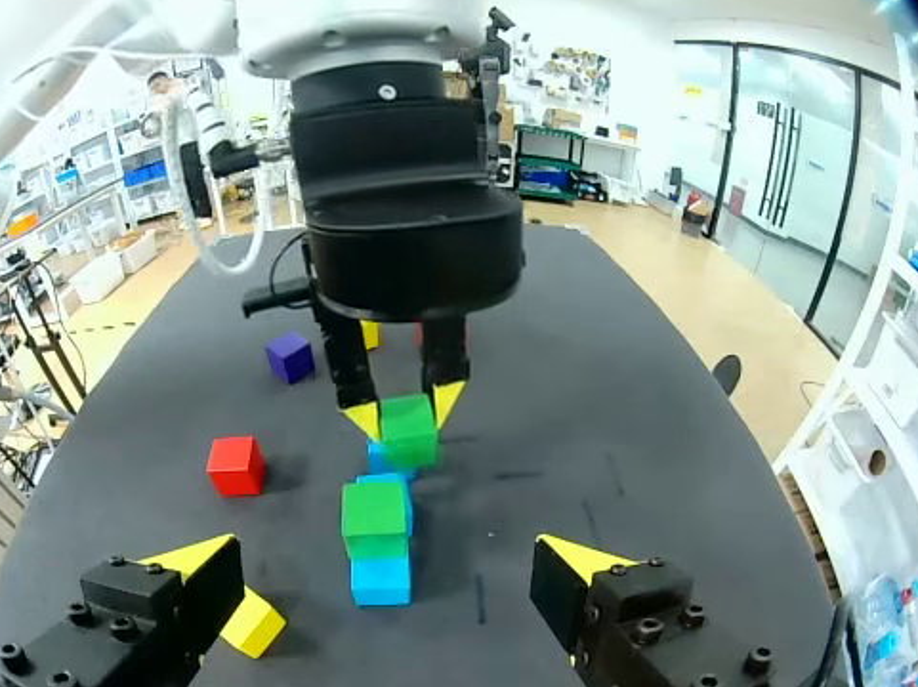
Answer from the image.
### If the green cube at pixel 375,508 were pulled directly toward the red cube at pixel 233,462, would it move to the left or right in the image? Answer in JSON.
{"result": "left"}

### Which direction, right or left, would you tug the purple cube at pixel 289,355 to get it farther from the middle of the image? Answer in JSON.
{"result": "left"}

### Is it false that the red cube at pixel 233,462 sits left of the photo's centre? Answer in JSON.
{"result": "no"}

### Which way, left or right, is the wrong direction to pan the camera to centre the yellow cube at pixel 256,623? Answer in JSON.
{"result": "right"}

